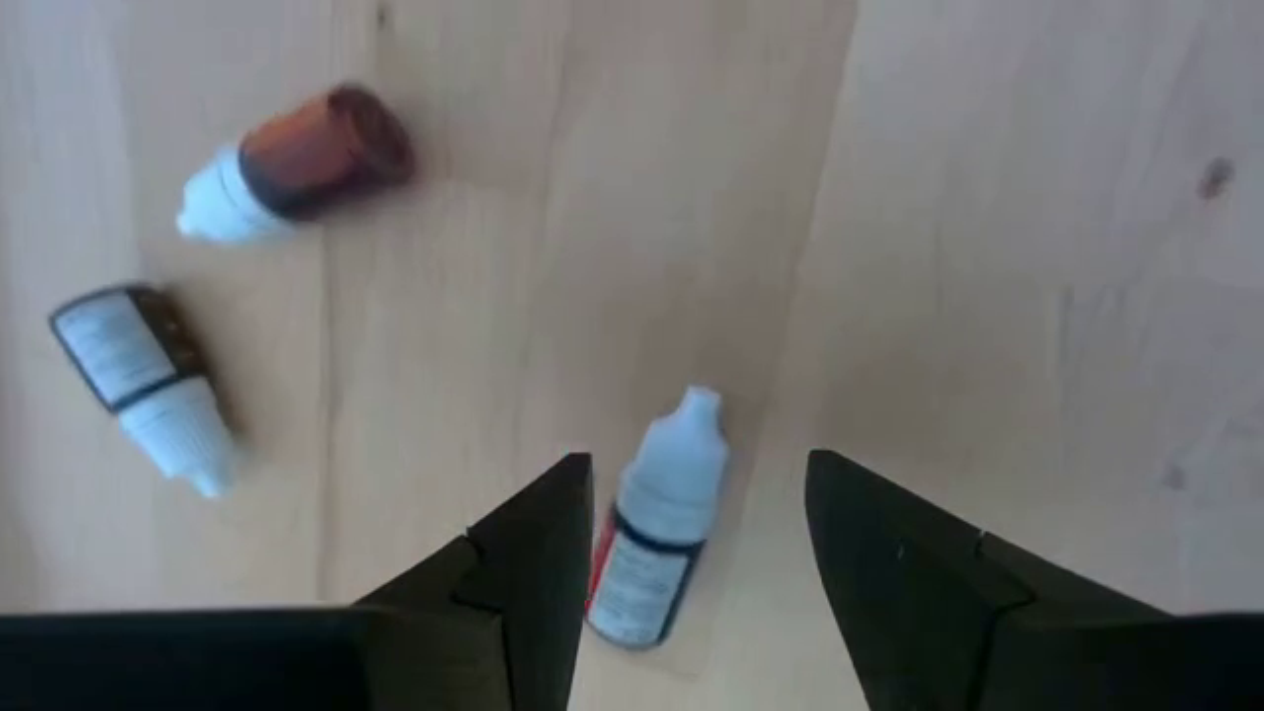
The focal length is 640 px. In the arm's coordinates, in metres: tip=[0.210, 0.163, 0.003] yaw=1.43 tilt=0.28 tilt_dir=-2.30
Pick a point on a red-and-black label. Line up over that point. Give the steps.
Red-and-black label: pixel (652, 538)
Going straight down, the gripper lands at: (696, 473)
Offset right in the picture ≈ -0.008 m
Offset up in the picture ≈ -0.011 m
Picture right, in the arm's axes = (cos(yaw), sin(yaw)) = (cos(1.43), sin(1.43)) = (0.140, 0.990)
Picture up, in the arm's axes = (-sin(yaw), cos(yaw)) = (-0.990, 0.140)
Move = offset right × picture right + offset up × picture up = -0.008 × (0.140, 0.990) + (-0.011) × (-0.990, 0.140) = (0.010, -0.009) m
Goal = tip + move = (0.210, 0.163) + (0.010, -0.009) = (0.220, 0.154) m
Length of the move = √(0.010² + (-0.009)²) = 0.013 m
Lined up before moving (within 0.02 m)? 0.013 < 0.02, so yes
